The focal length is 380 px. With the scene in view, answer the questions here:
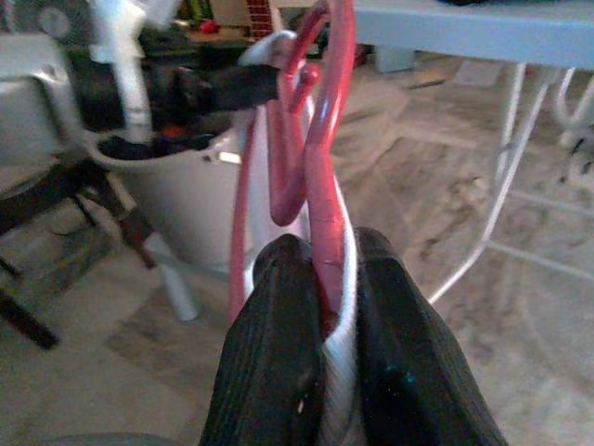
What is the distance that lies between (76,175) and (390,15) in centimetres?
82.3

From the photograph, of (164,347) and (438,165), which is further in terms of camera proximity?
(438,165)

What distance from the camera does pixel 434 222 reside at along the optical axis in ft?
3.726

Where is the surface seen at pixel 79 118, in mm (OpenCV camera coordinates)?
(-124, -57, 214)

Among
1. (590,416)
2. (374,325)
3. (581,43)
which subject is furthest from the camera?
(590,416)

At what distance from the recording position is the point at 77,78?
20.6 cm

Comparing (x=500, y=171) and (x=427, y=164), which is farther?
(x=427, y=164)

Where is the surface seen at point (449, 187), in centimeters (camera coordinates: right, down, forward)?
(51.2, -10.2, 124.1)

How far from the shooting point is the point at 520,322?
0.877 metres

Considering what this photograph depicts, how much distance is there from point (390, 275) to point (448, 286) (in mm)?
930

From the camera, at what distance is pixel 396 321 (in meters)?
0.061

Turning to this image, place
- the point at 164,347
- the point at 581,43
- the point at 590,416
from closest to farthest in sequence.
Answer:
the point at 581,43, the point at 590,416, the point at 164,347

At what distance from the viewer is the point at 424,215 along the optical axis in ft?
3.820

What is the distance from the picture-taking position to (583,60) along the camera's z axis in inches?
14.59

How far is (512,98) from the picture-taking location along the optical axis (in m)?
0.705

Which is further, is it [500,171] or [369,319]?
[500,171]

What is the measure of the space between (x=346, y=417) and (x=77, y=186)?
1039mm

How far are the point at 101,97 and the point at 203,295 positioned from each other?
3.030 feet

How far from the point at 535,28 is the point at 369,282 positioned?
17.40 inches

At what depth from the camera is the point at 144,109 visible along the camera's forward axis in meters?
0.222

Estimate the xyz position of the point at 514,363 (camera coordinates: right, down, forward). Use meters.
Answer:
(0.479, 0.319, 0.814)

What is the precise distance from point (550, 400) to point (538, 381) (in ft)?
0.129

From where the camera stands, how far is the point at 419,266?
1.028 metres
